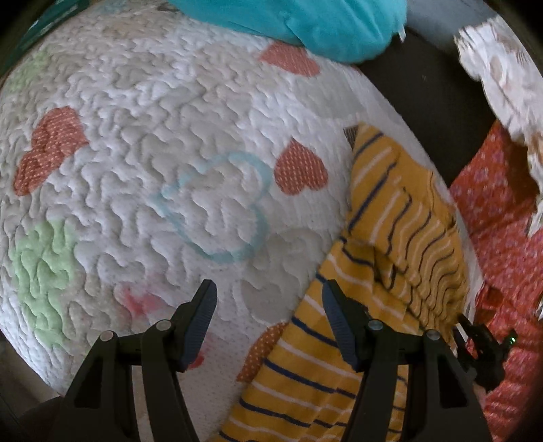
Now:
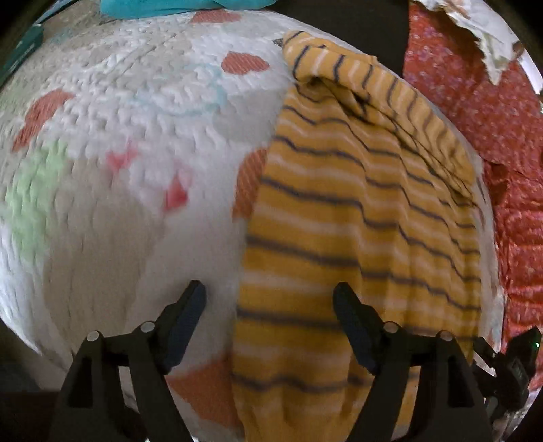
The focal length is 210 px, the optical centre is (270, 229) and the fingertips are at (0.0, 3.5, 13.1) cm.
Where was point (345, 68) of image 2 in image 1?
[402, 222]
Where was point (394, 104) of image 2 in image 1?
[425, 268]
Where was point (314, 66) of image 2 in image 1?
[374, 231]
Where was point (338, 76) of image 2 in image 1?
[391, 246]
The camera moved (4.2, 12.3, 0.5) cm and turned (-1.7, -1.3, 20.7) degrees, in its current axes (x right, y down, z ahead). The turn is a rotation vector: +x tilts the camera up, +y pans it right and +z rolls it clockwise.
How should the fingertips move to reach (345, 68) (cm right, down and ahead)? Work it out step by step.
Match in image 1: (402, 222)
Lens distortion: too large to triangulate
Depth ~ 17.4 cm
Right of the camera ~ 8.6 cm
Down from the camera ~ -18.2 cm
Offset = (right, down, depth) - fingertips = (8.6, -18.2, 17.4) - (0.0, 3.5, 13.1) = (8.6, -21.7, 4.3) cm
Between the fingers? no
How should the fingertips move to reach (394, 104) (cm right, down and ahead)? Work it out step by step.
Match in image 1: (425, 268)
Lens distortion: too large to triangulate
Depth ~ 19.5 cm
Right of the camera ~ 15.7 cm
Down from the camera ~ -15.7 cm
Offset = (right, down, depth) - fingertips = (15.7, -15.7, 19.5) - (0.0, 3.5, 13.1) = (15.7, -19.2, 6.4) cm
Between the fingers? no
